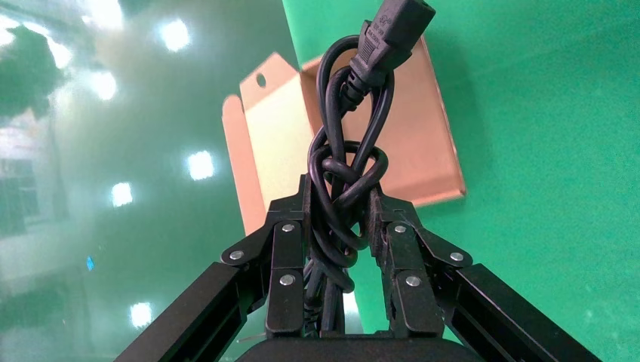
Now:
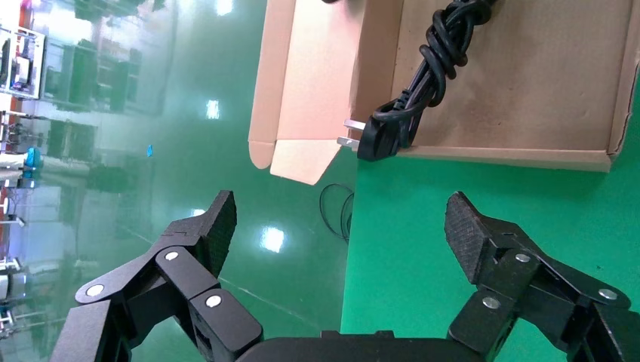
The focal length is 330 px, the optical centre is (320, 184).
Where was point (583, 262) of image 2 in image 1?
[465, 250]
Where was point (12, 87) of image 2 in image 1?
out of view
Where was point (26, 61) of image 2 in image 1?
out of view
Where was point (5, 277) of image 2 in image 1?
out of view
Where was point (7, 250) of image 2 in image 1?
out of view
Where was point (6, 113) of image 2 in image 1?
out of view
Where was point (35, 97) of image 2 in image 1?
out of view
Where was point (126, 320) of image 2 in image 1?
on the gripper
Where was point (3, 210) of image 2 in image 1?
out of view
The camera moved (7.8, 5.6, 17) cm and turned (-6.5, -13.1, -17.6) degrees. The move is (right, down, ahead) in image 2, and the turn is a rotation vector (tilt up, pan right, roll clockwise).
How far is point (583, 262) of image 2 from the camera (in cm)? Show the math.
Match in image 1: (465, 250)
Lens distortion: small
Without the rotation = (465, 250) rotated by (6.5, 13.1, 17.6) degrees = (535, 275)
Shift in x = 535 - 583 = -48 px
Pixels from centre = 535 - 320 = 215 px
Depth = (focal length * move right - pixels from centre * move ahead) / shift = (330 * 7.8 - 215 * 17) / (-48) = (2574 - 3655) / (-48) = -1081 / (-48) = 22.5 cm
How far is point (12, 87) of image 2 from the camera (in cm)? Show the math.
Match in image 1: out of view, so can't triangulate
Depth: about 368.1 cm
